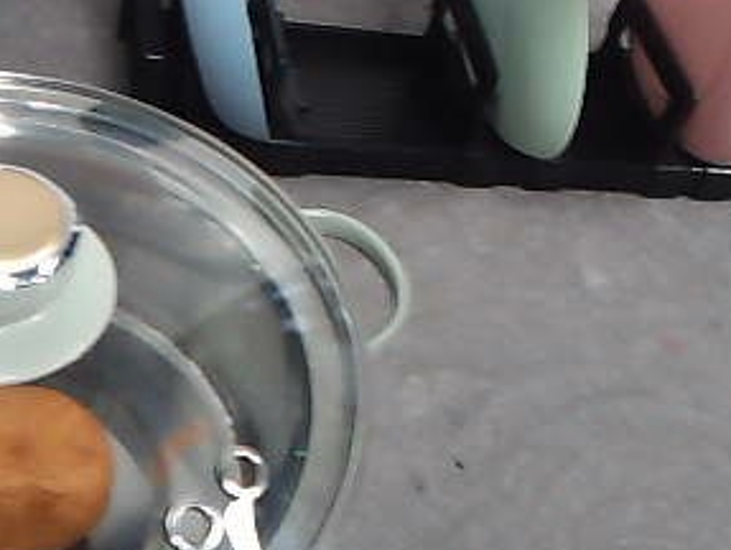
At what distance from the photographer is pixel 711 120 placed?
26.01 inches

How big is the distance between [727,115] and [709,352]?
13.4cm

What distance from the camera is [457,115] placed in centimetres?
69.3

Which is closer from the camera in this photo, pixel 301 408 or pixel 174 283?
pixel 301 408

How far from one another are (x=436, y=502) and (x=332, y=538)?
0.177 meters

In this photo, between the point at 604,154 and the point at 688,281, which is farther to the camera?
the point at 604,154

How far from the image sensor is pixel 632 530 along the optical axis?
1.807 feet

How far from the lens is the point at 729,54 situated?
2.045ft

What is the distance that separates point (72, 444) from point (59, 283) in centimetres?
9.1

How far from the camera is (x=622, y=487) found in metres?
0.565

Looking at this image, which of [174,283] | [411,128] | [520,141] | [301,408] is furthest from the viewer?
[411,128]

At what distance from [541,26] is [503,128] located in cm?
10.0

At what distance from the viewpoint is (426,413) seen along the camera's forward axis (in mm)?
564

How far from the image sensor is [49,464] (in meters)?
0.388

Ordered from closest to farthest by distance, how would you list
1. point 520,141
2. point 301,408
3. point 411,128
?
point 301,408
point 520,141
point 411,128

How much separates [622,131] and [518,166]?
0.351ft

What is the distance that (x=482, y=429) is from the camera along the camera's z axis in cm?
56.7

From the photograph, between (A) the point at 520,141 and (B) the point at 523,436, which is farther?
(A) the point at 520,141

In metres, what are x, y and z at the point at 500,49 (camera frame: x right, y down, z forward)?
(0.073, -0.122, 0.617)

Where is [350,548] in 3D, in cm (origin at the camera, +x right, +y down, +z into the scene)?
(-0.6, 11.7, 50.7)

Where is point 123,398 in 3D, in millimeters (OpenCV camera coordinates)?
(-100, 51, 486)

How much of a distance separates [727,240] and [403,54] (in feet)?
0.767

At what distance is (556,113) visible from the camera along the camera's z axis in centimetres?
60.5
